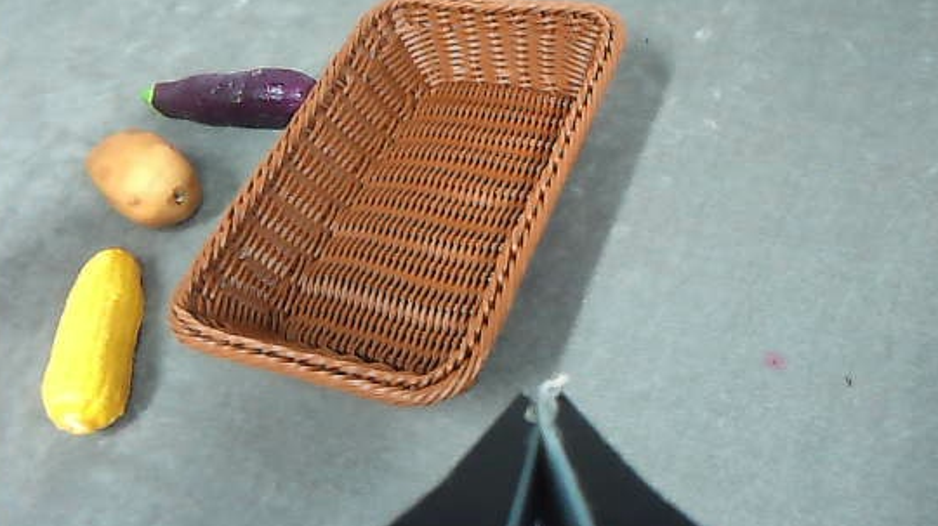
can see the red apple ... false
can see the yellow vegetable ... true
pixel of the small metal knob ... can't see any small metal knob
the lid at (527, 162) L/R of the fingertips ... not visible
